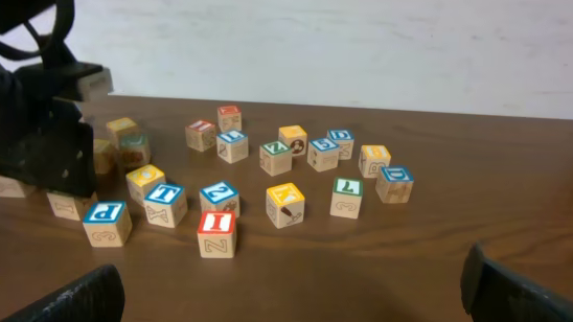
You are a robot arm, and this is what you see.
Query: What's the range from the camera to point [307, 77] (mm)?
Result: 591
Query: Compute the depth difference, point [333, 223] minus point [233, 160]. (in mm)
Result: -89
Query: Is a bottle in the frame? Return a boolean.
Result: False
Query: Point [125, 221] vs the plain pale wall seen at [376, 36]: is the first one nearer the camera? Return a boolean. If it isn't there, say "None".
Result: True
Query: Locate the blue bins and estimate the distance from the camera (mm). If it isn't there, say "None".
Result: None
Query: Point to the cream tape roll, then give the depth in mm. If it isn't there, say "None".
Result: None
